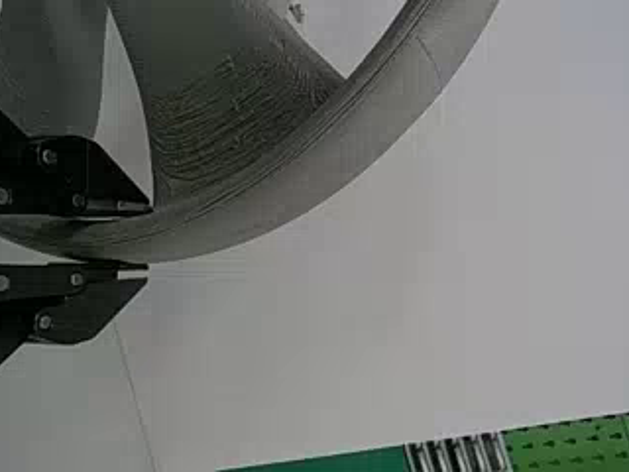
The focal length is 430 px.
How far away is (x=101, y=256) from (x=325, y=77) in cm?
8.7

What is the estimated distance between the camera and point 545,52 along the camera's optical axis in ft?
0.81

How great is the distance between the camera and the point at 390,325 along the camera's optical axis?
27.9 centimetres

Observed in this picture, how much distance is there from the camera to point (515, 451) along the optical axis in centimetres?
104.7

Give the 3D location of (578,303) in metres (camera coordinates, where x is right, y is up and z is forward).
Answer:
(0.156, -0.040, 0.246)

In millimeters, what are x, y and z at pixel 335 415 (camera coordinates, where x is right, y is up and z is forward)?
(14, -125, 292)

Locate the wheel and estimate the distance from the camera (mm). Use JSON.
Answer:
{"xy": [323, 177], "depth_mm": 106}

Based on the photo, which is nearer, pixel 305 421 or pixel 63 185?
pixel 63 185

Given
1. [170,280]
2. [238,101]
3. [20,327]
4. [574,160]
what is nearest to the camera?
[20,327]

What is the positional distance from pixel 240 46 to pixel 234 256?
0.19m

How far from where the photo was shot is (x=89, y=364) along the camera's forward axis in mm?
353

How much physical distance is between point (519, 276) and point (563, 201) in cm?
5.0

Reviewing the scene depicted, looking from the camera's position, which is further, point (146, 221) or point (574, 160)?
point (574, 160)

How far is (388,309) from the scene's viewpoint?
0.28 m

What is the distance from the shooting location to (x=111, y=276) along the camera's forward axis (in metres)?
0.13

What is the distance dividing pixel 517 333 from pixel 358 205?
4.99 inches

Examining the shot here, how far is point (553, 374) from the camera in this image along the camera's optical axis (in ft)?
0.82

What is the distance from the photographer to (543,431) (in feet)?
3.42
